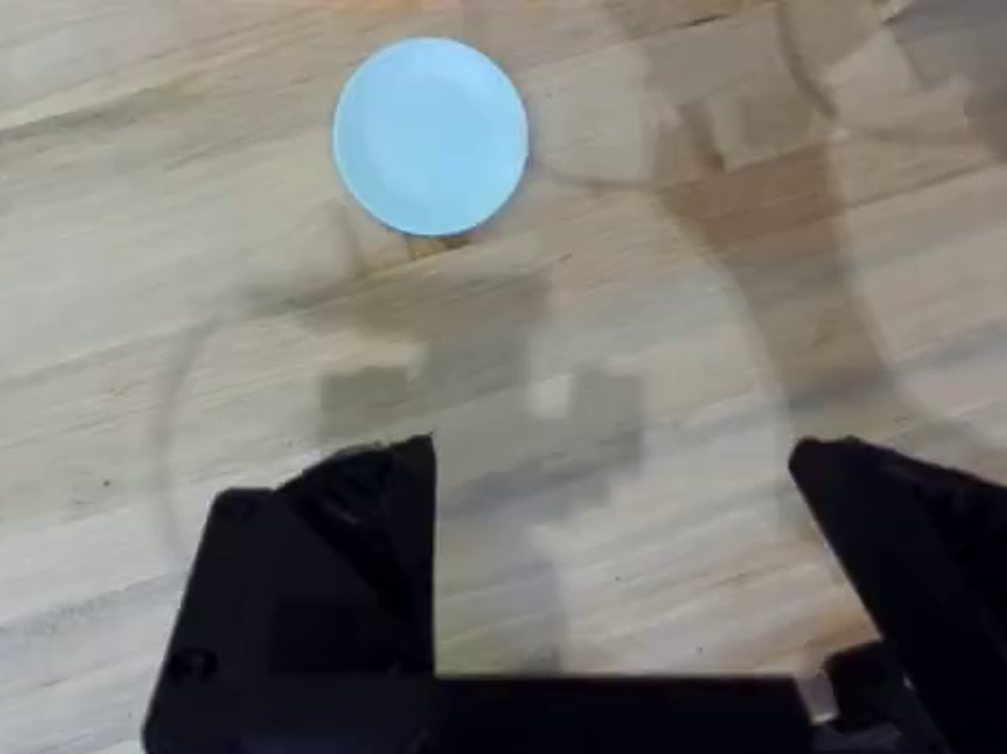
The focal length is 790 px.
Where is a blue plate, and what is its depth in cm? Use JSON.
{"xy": [431, 133], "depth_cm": 46.8}
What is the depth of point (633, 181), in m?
0.484
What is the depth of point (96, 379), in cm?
46.7
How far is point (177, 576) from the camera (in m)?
0.478
